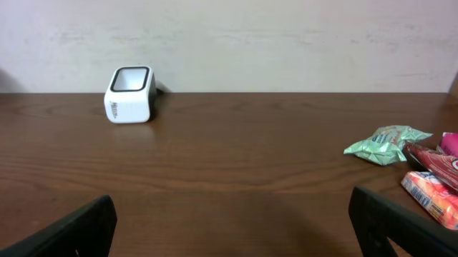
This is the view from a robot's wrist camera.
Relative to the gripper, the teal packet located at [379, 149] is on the right.
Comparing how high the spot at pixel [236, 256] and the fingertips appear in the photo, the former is lower.
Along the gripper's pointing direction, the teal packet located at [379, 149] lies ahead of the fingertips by 23.1 cm.
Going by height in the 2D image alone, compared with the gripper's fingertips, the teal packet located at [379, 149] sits higher.
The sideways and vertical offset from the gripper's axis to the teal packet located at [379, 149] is 22.8 cm right and 10.3 cm down.
